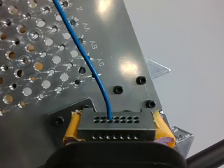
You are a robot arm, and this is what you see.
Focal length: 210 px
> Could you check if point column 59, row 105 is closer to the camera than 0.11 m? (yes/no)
No.
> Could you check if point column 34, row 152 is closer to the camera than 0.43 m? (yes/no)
Yes.
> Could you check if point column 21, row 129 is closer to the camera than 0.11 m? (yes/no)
No.
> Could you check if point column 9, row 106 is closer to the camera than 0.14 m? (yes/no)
No.
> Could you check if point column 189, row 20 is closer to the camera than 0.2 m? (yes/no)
No.
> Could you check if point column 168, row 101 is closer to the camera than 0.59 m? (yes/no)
Yes.
